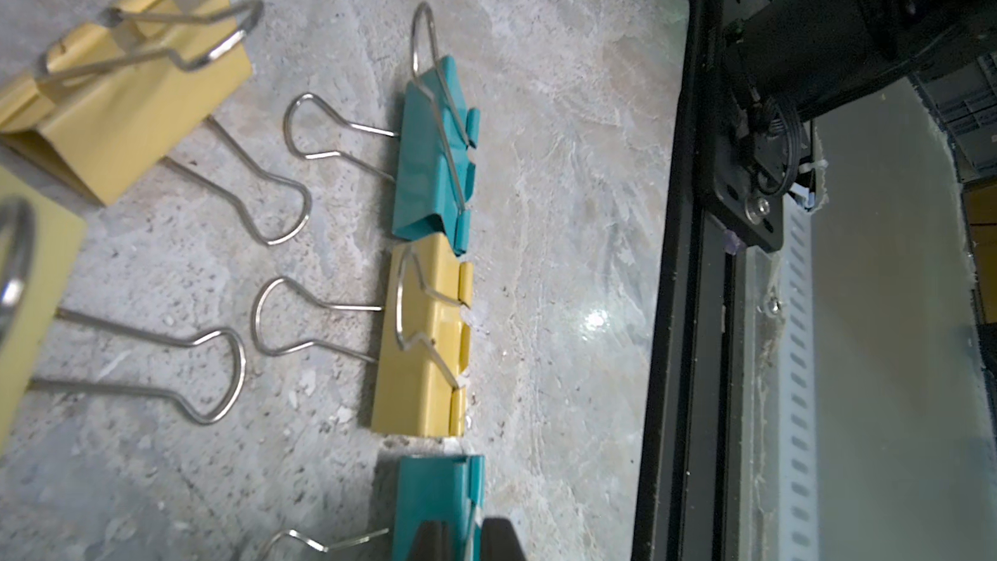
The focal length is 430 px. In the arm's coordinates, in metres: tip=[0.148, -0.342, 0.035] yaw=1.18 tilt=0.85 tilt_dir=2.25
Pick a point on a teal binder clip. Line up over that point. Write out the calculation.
Teal binder clip: at (433, 493)
Where the gripper would land: (450, 533)
Gap right in the picture ~ -0.003 m
Gap up in the picture ~ 0.008 m
Picture right, in the arm's axes = (cos(yaw), sin(yaw)) = (cos(1.18), sin(1.18)) = (0.381, 0.925)
Picture up, in the arm's axes = (-sin(yaw), cos(yaw)) = (-0.925, 0.381)
Move = gap right * picture right + gap up * picture up = -0.003 * (0.381, 0.925) + 0.008 * (-0.925, 0.381) = (-0.009, 0.000) m
New position = tip + move = (0.148, -0.342) + (-0.009, 0.000) = (0.139, -0.342) m
Distance to move = sqrt((-0.009)**2 + 0.000**2) = 0.009 m
Lined up before the move (within 0.02 m)? 0.009 < 0.02, so yes
